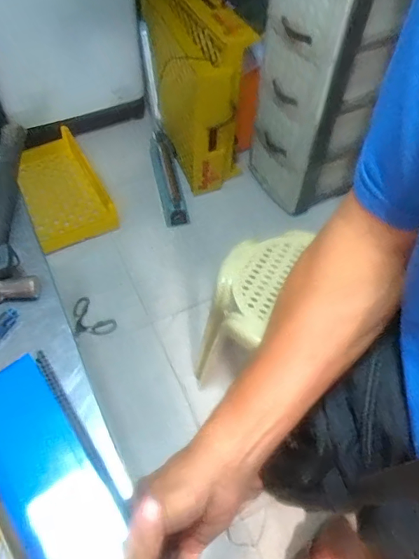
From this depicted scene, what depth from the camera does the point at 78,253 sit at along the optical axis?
1481mm

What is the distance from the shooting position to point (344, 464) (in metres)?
0.364

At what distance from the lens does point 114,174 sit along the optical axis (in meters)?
1.644

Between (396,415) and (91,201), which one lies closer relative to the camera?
(396,415)

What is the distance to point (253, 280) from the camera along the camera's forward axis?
3.178ft

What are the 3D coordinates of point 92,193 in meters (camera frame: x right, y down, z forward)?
(-0.424, -0.312, 1.623)

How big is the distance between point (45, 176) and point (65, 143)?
0.549 feet

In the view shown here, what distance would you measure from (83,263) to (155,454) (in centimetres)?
65.4

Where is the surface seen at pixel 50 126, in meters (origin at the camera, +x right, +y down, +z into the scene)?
(-0.602, -0.581, 1.695)

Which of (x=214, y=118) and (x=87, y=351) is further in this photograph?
(x=214, y=118)

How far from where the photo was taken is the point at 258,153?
1.619 meters

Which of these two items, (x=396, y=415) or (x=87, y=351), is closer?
(x=396, y=415)

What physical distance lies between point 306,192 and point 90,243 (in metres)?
0.756

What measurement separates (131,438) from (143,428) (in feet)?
0.147

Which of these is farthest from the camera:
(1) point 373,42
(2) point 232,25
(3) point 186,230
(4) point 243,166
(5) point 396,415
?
(4) point 243,166

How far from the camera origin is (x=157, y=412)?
4.025ft

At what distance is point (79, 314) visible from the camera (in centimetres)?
137.9

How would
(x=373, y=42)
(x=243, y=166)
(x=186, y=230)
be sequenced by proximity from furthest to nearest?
(x=243, y=166)
(x=186, y=230)
(x=373, y=42)

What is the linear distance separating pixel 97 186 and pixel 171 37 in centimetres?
56.3

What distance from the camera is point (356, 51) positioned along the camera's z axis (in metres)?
1.171

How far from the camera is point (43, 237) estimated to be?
149.7 cm

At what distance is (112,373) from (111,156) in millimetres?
846

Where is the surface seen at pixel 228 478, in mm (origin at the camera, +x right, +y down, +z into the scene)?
(15, 159, 356)
